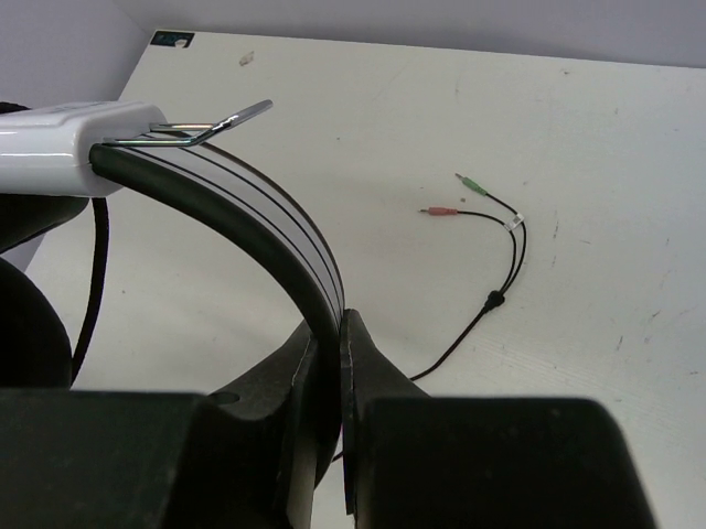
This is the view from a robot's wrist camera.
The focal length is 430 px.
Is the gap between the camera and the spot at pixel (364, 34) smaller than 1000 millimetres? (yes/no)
yes
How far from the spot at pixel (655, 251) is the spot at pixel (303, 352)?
46.9 centimetres
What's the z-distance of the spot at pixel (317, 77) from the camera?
67.3 centimetres
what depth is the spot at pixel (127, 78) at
87.2 centimetres
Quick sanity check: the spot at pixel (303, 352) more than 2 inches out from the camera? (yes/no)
yes
